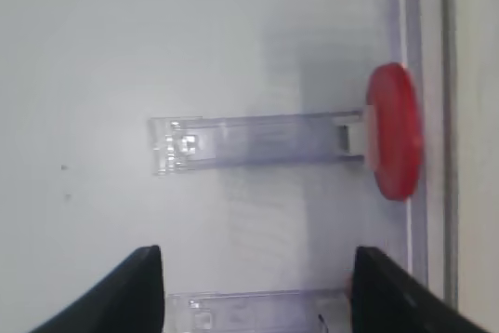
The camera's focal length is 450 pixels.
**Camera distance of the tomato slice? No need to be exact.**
10 in

